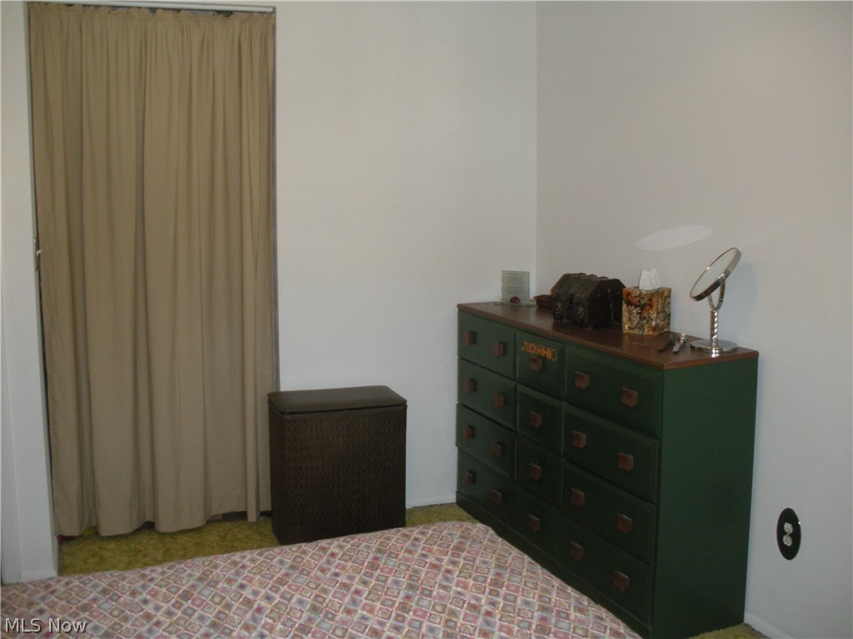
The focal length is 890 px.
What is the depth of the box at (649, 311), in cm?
301.8
